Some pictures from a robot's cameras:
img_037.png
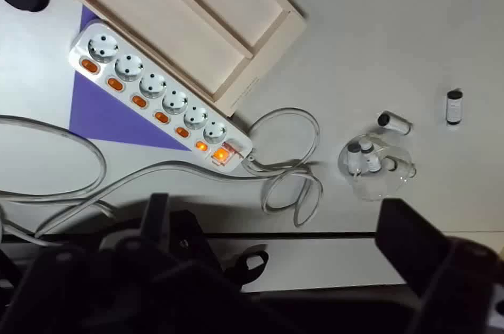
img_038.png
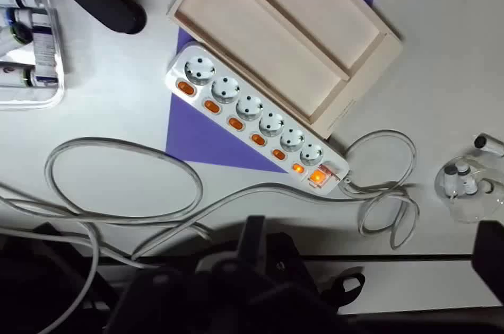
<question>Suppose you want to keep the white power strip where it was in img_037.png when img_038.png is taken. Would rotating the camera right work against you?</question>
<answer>no</answer>
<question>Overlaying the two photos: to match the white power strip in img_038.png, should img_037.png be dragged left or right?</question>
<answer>right</answer>
